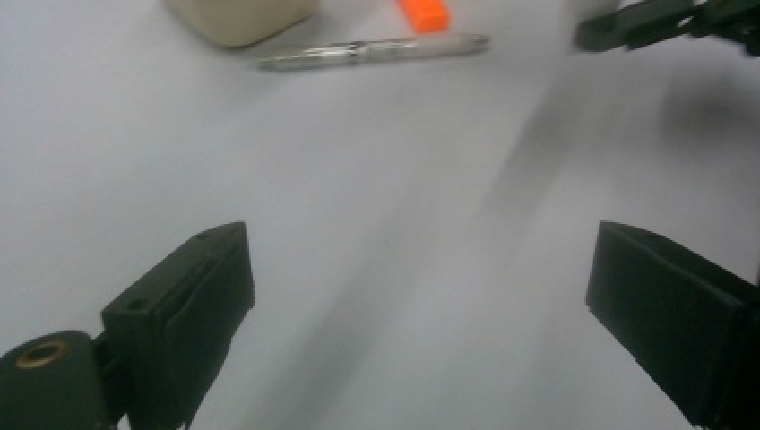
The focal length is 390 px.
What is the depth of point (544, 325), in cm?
16.9
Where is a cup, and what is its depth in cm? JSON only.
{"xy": [242, 18], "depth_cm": 20.3}
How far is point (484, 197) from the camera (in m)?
0.20
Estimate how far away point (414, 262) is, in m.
0.17
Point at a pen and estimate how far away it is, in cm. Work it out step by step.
Location: (373, 52)
Edge pixels: (256, 62), (490, 39)
Apparent size = √((490 - 256)² + (62 - 39)²) = 235 px
Real size ≈ 14.5 cm
Distance from the camera = focal length × real size / apparent size = 390 × 14.5 / 235 = 24.1 cm
